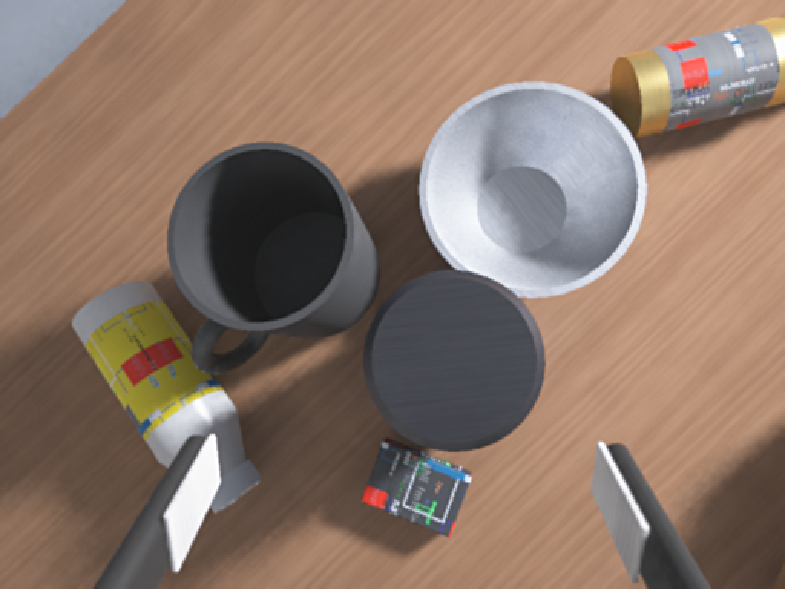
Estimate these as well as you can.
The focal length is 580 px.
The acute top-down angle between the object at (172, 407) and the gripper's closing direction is 52 deg.
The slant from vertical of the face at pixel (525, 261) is 41 deg.
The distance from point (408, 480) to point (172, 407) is 13.2 cm.
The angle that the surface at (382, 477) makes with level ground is 0 deg.
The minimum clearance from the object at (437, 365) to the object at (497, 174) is 0.4 cm.
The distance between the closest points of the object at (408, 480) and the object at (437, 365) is 1.7 cm.
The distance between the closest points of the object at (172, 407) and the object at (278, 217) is 1.7 cm.
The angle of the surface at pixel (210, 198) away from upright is 1 deg.
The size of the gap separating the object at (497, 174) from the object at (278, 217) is 3.1 cm.
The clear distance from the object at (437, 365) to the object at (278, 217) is 2.0 cm.
